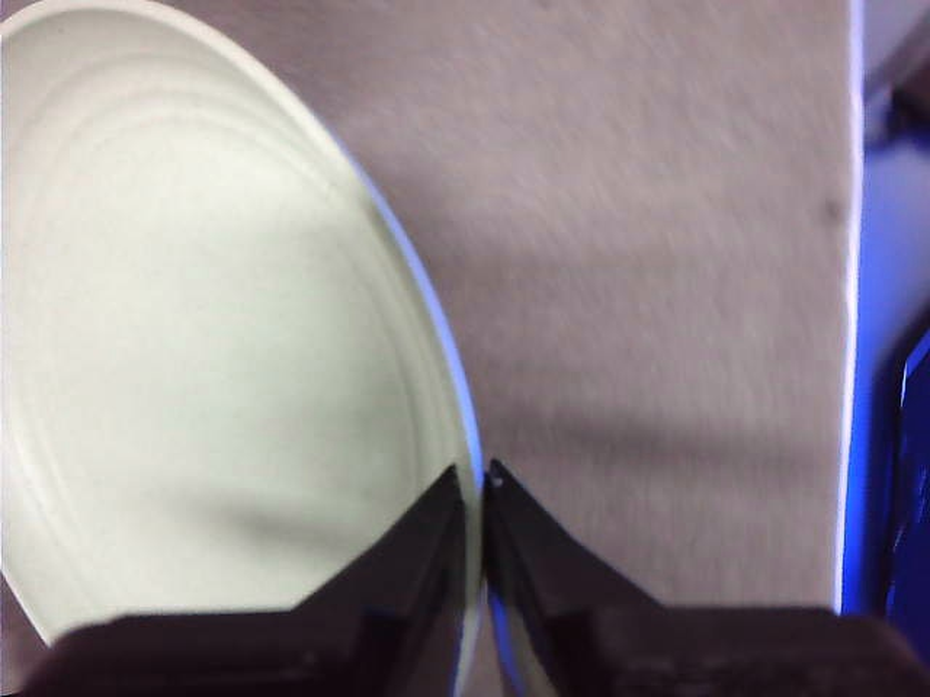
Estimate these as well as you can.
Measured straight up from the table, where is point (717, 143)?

Its height is 0 mm.

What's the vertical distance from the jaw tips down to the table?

I'd estimate 163 mm.

